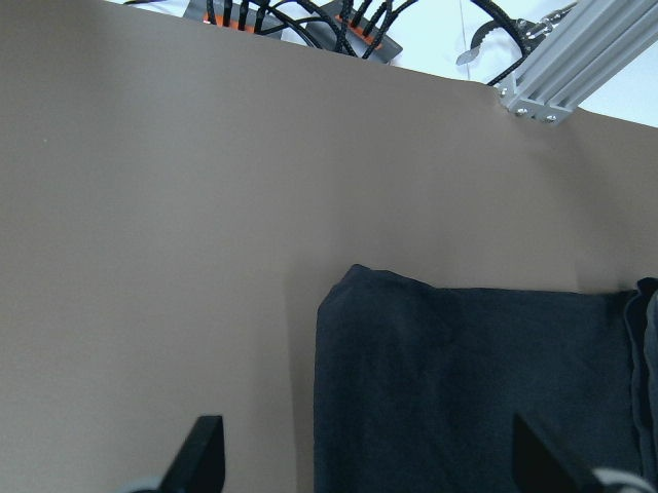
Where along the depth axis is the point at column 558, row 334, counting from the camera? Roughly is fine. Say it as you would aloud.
three hundred ninety-four millimetres
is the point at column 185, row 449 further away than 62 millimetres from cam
yep
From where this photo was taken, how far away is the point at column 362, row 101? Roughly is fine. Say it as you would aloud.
four hundred forty-four millimetres
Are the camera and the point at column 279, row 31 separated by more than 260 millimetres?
yep
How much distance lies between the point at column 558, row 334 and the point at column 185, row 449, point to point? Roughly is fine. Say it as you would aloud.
three hundred fifty-six millimetres
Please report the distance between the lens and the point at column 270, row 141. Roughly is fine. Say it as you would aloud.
three hundred ninety-eight millimetres
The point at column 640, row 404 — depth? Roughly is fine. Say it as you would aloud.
three hundred eighty-three millimetres
